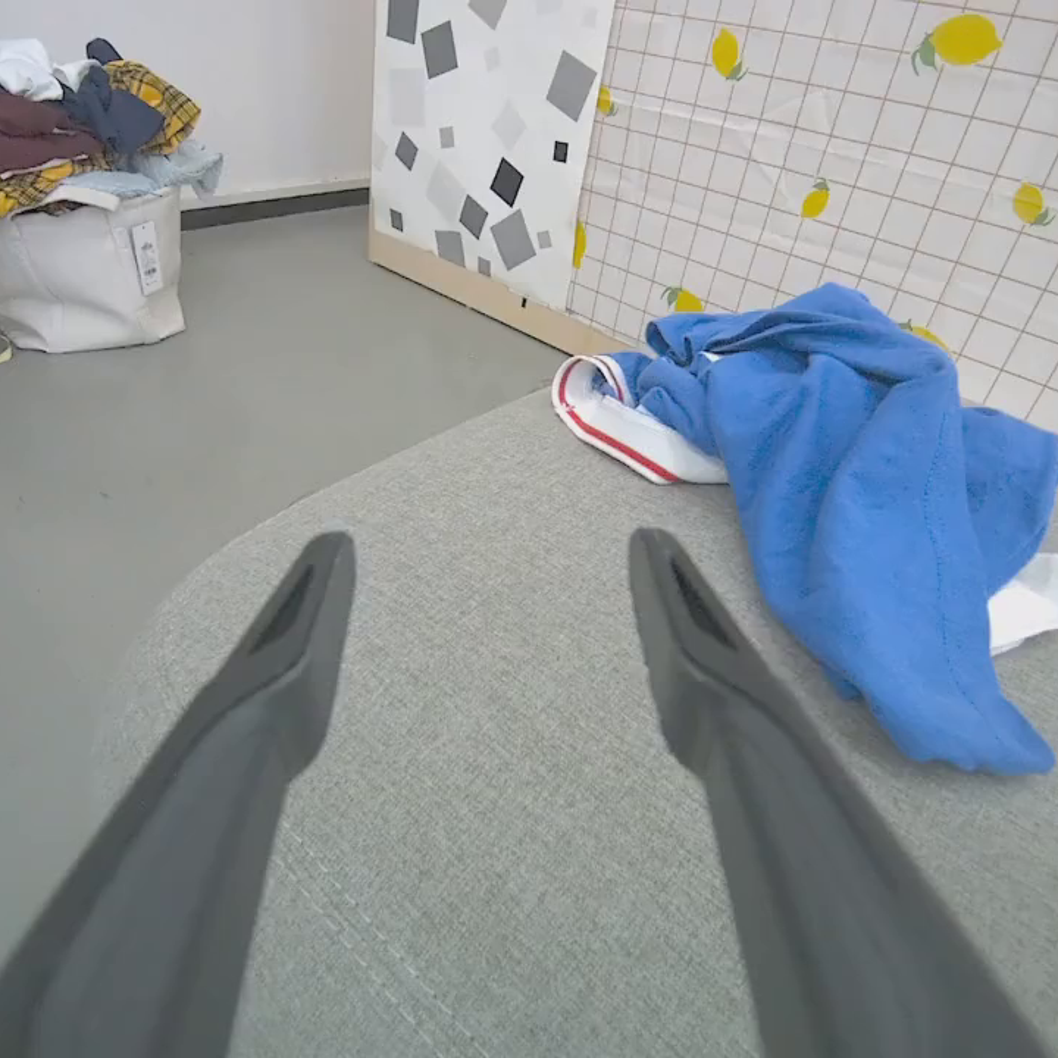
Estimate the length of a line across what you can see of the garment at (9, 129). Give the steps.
Real size: about 10.4 cm
Opposite edges: (2, 173), (16, 96)
Apparent size = sqrt((16 - 2)^2 + (173 - 96)^2) = 78 px
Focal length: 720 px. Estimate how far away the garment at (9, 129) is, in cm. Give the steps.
Depth = focal length * real size / apparent size = 720 * 10.4 / 78 = 96.0 cm
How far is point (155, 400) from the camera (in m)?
1.141
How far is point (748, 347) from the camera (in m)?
0.336
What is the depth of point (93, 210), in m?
1.079
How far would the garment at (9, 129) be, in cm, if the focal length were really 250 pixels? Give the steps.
Depth = focal length * real size / apparent size = 250 * 10.4 / 78 = 33.3 cm
